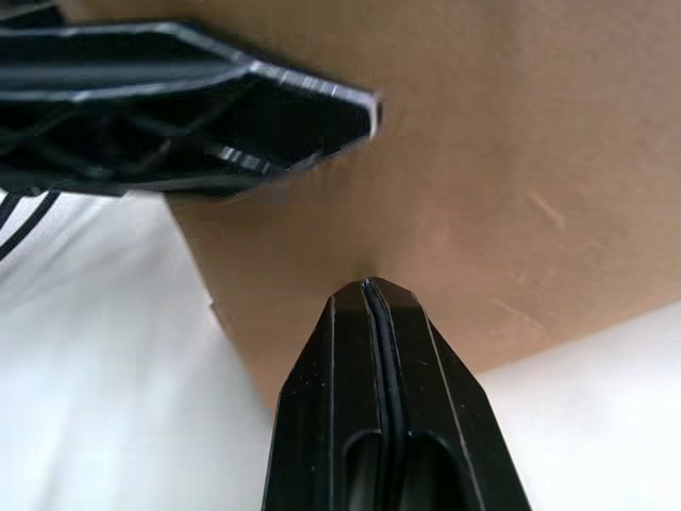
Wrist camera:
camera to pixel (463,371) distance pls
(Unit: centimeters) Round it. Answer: about 7 centimeters
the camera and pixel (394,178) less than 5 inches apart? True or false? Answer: true
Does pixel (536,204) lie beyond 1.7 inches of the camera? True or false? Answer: true
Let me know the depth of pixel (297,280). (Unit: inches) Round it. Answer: about 4 inches
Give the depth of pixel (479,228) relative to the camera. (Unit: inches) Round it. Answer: about 3 inches
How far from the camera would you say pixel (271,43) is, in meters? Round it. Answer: about 0.06 meters
